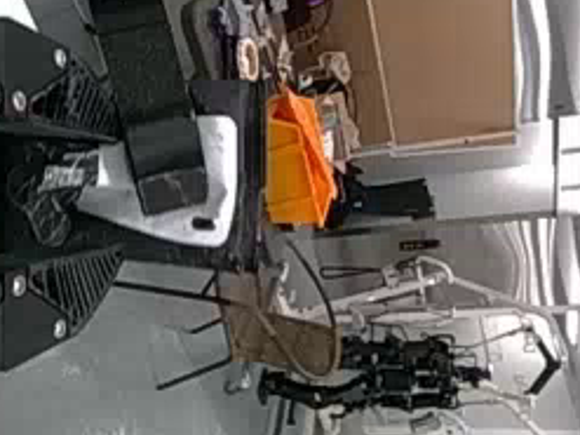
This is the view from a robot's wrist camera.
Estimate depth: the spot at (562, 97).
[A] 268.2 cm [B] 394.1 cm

[B] 394.1 cm

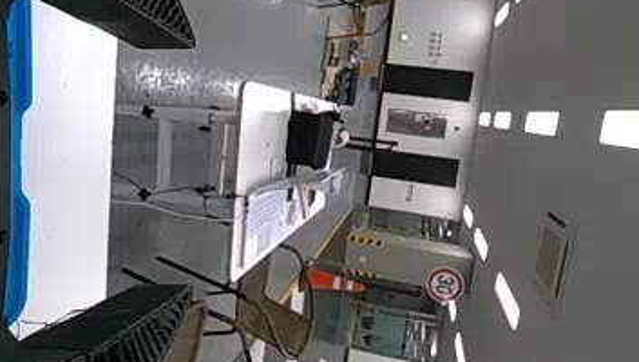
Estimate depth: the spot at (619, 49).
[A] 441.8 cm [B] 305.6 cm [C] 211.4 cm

[B] 305.6 cm

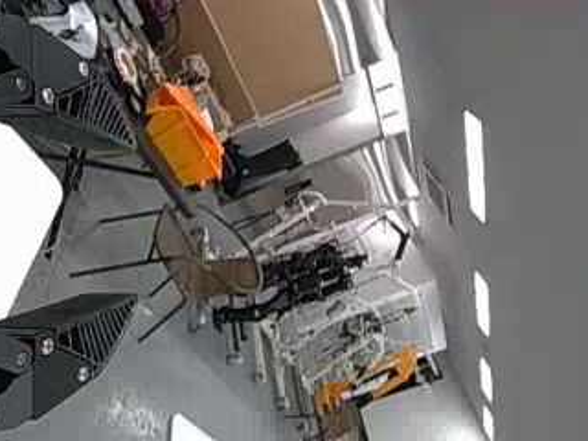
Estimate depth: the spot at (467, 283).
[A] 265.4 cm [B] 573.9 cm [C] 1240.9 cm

[B] 573.9 cm

